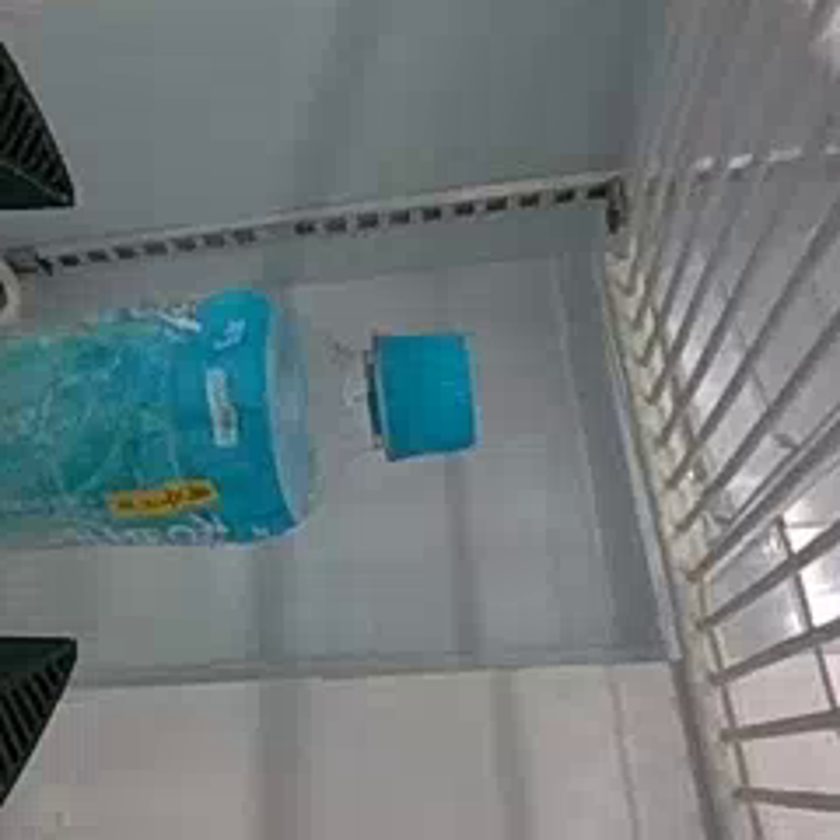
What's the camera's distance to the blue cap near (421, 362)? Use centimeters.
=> 17.7 cm.
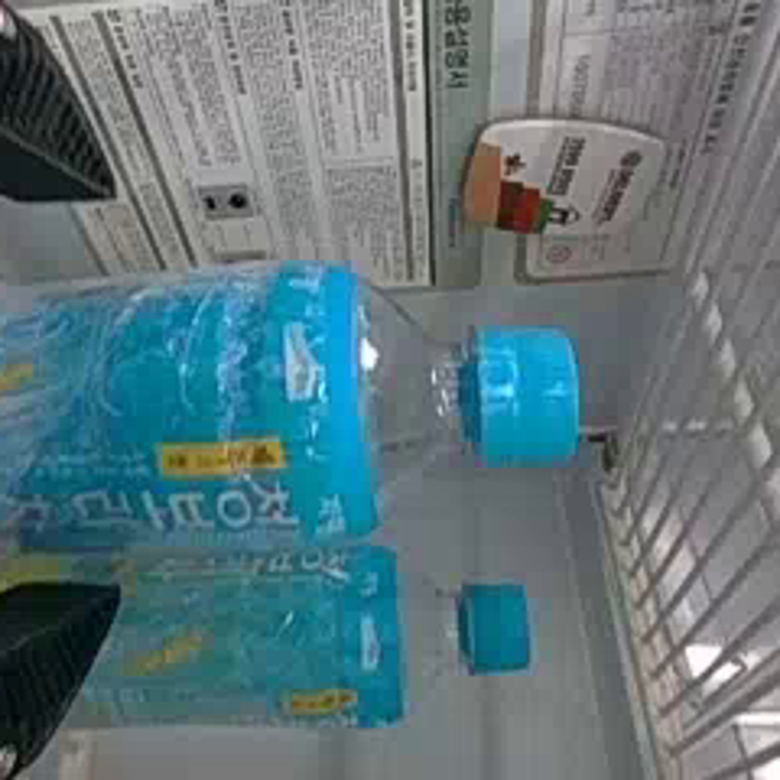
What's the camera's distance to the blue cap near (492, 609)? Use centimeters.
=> 24.5 cm.
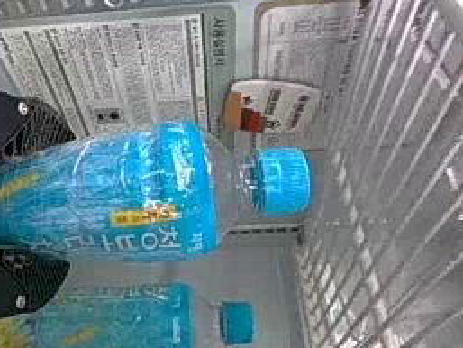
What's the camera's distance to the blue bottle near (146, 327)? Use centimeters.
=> 27.2 cm.
